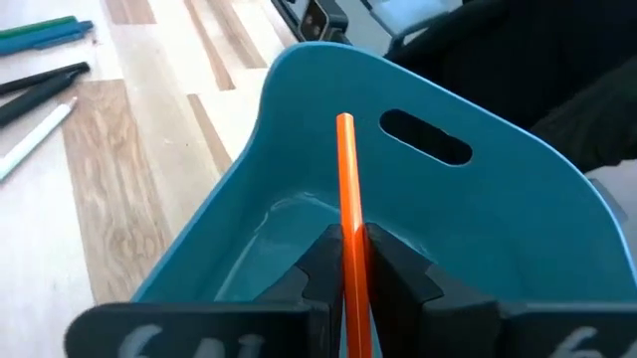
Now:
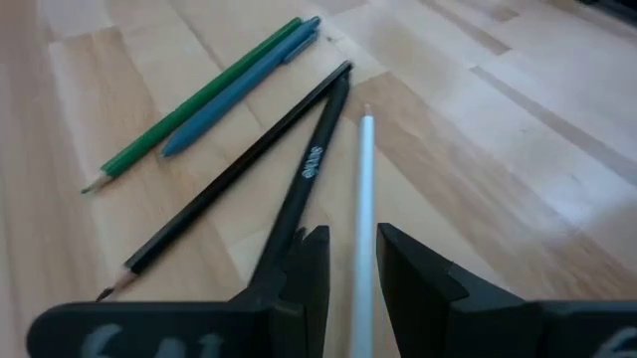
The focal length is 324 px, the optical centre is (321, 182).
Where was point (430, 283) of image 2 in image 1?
on the gripper
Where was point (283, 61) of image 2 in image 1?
[33, 46]
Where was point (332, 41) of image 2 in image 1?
[96, 44]
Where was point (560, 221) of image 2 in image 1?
[156, 203]
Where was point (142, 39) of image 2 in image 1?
out of view
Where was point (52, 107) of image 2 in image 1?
out of view
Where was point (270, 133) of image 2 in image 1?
out of view
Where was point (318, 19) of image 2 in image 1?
[91, 23]
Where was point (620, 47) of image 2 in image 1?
hidden
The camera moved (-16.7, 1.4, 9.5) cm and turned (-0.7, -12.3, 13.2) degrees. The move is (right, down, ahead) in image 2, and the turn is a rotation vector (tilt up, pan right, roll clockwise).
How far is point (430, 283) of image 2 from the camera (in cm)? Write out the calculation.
Same point in image 1: it moves with the camera, so can't triangulate
Depth ≈ 6.4 cm
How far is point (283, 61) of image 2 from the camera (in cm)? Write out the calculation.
Same point in image 1: (33, 46)
Lens distortion: small
Without the rotation = (33, 46) rotated by (0.7, 12.3, -13.2) degrees = (119, 114)
Parallax in x = 119 - 283 = -164 px
Pixels from centre = 119 - 321 = -202 px
Depth = (focal length · move right - pixels from centre · move ahead) / parallax = (324 · (-16.7) - (-202) · 9.5) / (-164) = (-5410.8 - (-1919)) / (-164) = -3491.8 / (-164) = 21.3 cm
